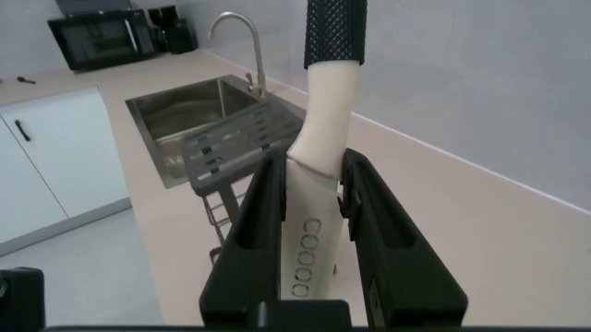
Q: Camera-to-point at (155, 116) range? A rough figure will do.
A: 1022 mm.
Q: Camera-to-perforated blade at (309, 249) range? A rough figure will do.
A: 121 mm.
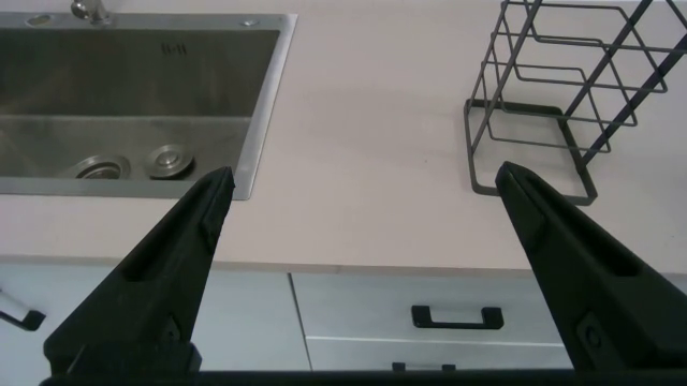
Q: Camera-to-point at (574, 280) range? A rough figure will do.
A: 87 mm.
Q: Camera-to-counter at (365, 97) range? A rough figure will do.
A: 444 mm.
